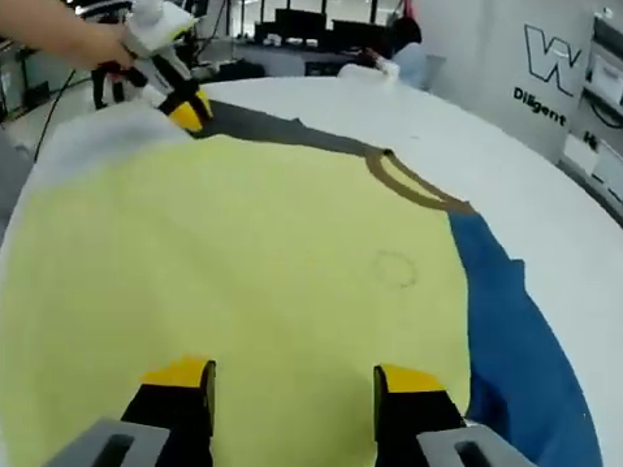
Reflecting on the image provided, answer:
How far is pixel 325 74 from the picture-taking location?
2.013m

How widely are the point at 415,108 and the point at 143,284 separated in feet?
2.269

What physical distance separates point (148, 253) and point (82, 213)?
10.4 cm

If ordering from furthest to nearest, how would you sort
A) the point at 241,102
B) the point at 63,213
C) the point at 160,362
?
the point at 241,102, the point at 63,213, the point at 160,362

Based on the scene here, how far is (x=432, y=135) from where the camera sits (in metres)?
0.452

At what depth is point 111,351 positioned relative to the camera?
111 millimetres

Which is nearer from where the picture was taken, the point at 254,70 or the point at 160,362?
the point at 160,362

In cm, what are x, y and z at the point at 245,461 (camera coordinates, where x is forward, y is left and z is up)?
(8.7, 2.6, -10.0)

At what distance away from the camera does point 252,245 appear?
0.189 m

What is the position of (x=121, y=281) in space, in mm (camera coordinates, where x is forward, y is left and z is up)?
(147, 123, -31)

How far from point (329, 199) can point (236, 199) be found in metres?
0.081

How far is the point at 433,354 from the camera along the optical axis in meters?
0.138

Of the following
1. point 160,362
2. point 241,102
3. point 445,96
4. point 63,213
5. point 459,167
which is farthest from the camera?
point 445,96

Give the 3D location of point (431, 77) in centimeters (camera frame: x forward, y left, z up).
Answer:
(176.9, -96.2, 121.7)

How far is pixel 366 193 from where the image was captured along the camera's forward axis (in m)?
0.255

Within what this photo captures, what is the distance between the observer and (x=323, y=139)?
0.343 m

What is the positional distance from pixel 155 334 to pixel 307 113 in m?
0.407

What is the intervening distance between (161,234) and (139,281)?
4.6cm

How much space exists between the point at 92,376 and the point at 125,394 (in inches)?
0.95

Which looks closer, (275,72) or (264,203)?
(264,203)

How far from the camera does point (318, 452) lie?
95mm

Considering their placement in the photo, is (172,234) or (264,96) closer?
(172,234)

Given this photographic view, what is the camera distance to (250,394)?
11.3cm
